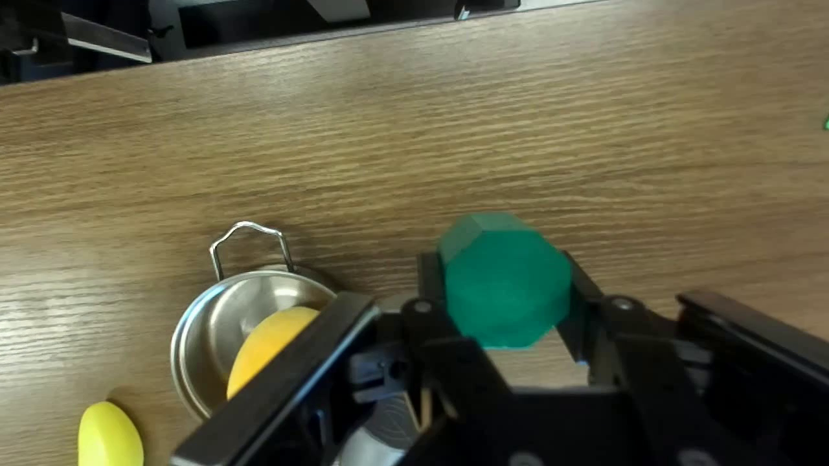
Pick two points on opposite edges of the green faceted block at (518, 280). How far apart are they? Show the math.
True span ≈ 3.9 cm
Opposite edges: (443, 283), (570, 278)
Apparent span = √((570 − 443)² + (283 − 278)²) = 127 px
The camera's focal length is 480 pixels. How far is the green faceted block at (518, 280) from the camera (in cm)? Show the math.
Distance from the camera = focal length × true span ÷ apparent span = 480 × 3.9 ÷ 127 = 14.7 cm
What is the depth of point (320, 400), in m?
0.094
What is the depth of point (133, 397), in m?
0.281
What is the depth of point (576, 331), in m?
0.145
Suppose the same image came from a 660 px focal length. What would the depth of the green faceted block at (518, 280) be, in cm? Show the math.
Distance from the camera = focal length × true span ÷ apparent span = 660 × 3.9 ÷ 127 = 20.3 cm
